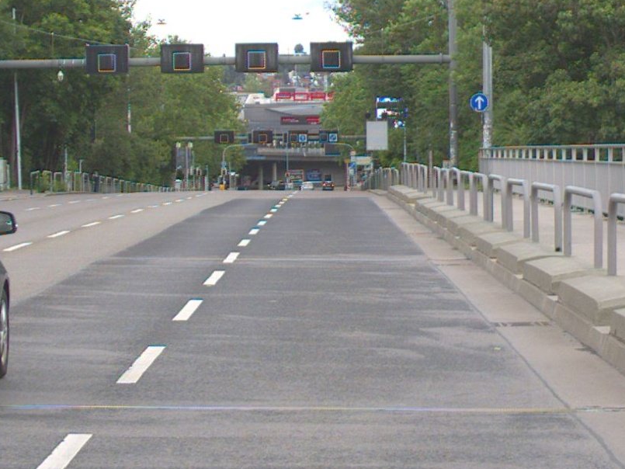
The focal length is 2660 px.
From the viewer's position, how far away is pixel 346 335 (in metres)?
21.0

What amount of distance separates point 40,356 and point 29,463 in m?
6.62

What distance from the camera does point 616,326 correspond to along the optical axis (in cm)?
1978

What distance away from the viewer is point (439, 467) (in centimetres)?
1262

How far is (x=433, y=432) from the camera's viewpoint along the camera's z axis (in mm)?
14038

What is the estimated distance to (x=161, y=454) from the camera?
12.9 meters

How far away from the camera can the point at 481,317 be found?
23.6 meters

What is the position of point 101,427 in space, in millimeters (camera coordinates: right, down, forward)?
(-1136, 1031, 14369)

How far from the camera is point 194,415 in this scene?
14.8 meters

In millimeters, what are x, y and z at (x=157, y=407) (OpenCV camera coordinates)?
(-892, 983, 15315)

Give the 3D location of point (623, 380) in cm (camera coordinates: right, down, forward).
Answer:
(201, 93, 1715)

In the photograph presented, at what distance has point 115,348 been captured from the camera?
65.0 ft

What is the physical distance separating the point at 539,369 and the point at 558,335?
2996 mm

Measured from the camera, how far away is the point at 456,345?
66.2 ft
